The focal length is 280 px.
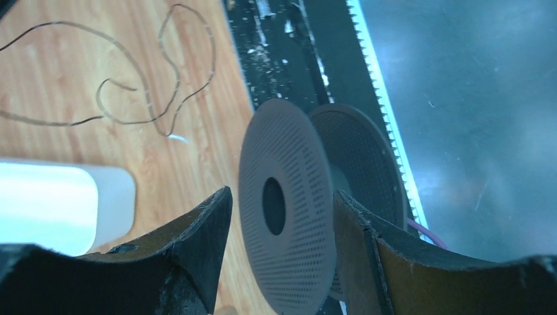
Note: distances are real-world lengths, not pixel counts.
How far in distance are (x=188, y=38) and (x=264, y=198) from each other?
0.250 m

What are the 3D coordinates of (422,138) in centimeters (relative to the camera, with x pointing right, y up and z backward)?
(16.7, 2.7, -34.2)

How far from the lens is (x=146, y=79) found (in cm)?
39.1

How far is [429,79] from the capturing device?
1.112 feet

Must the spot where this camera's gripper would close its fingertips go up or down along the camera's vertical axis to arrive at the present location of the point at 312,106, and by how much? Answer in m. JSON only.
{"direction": "up", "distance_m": 0.085}

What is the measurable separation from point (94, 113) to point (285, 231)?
335 mm

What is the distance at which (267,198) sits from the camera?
0.285 m

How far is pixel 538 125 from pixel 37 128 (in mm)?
664

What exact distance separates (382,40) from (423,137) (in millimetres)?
129

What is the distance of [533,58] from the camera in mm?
324

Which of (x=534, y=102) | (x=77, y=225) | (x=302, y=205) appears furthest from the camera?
(x=77, y=225)

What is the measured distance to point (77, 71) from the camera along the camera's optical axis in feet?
1.326

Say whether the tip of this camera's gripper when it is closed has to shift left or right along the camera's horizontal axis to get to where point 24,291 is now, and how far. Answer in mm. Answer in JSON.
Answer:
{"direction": "left", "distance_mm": 29}

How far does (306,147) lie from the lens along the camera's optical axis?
0.224 metres

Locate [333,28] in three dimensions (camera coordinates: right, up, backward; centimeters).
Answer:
(6.2, 16.4, -35.2)

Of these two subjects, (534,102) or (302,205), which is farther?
(534,102)

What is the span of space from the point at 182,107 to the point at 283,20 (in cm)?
17.5

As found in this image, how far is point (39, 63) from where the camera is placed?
0.412 metres

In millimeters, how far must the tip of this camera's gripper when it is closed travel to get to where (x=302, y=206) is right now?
88

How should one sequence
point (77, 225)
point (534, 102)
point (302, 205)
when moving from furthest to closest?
point (77, 225)
point (534, 102)
point (302, 205)

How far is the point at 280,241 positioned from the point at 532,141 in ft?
1.028

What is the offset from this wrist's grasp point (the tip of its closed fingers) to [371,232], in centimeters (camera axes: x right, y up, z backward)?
(2.9, -0.5, 6.0)

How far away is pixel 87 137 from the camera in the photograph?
0.404 m

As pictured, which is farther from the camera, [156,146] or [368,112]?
[156,146]

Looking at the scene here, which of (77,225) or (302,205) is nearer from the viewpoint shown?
(302,205)

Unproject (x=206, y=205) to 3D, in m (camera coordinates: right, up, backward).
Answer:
(-0.032, -0.018, -0.116)

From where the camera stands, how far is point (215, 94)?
0.379 metres
